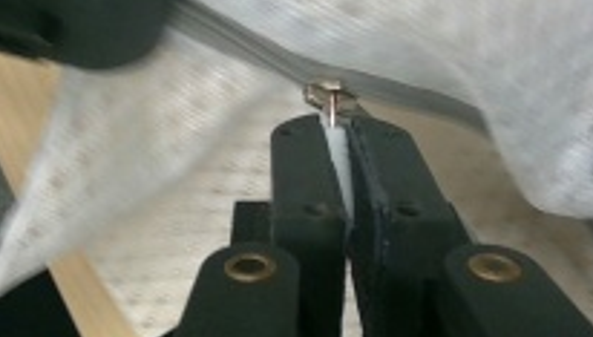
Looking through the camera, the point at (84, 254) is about 19.6 centimeters away.
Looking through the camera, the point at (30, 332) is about 28.9 centimeters away.
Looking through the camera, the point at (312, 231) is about 7.4 centimeters away.
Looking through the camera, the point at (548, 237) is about 14.2 centimeters away.
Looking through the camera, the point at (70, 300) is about 19.6 centimeters away.
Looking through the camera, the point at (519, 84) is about 11.9 centimeters away.
